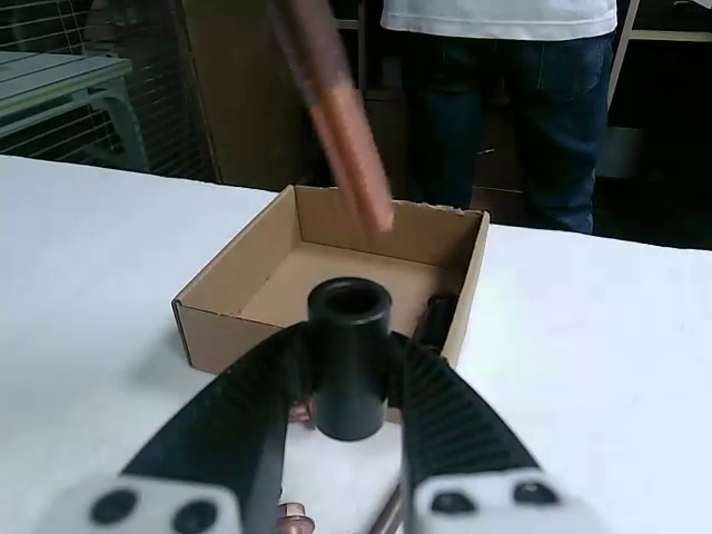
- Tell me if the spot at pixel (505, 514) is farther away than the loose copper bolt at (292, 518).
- No.
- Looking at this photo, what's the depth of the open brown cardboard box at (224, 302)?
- That's 32.9 cm.
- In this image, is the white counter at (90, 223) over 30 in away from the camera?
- No.
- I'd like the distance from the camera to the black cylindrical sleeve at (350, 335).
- 11.7 cm.
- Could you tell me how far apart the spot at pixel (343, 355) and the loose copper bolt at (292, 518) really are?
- That's roughly 13.4 cm.
